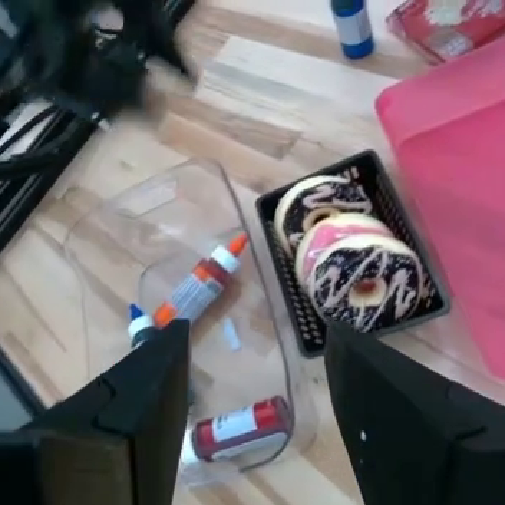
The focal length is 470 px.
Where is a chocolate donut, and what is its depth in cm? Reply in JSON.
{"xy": [366, 289], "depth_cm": 35.1}
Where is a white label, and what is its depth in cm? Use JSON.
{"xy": [236, 423], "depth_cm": 37.2}
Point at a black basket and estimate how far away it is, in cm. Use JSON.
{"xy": [309, 324], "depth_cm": 37.7}
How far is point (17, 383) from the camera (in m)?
0.538
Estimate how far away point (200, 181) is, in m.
0.537
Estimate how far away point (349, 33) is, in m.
0.480
